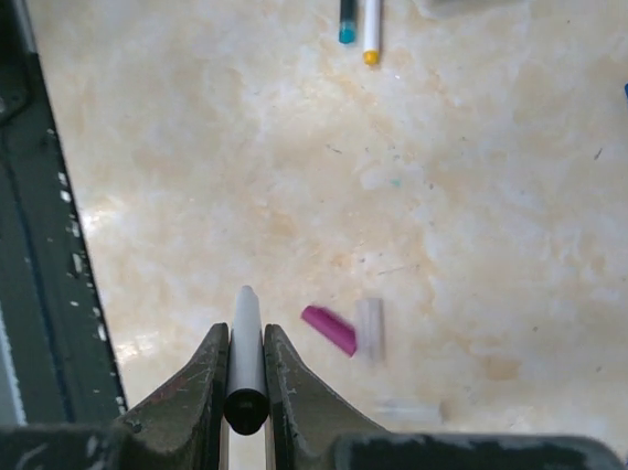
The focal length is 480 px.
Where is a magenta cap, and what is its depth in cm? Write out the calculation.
Location: (329, 324)
Opposite edges: (307, 307), (356, 345)
Apparent size = sqrt((356 - 307)**2 + (345 - 307)**2) = 62 px
Actual size ~ 3.9 cm
Distance from the camera = focal length * actual size / apparent size = 480 * 3.9 / 62 = 30.2 cm
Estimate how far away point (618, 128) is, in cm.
24.5
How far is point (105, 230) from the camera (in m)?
0.403
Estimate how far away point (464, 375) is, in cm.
27.8
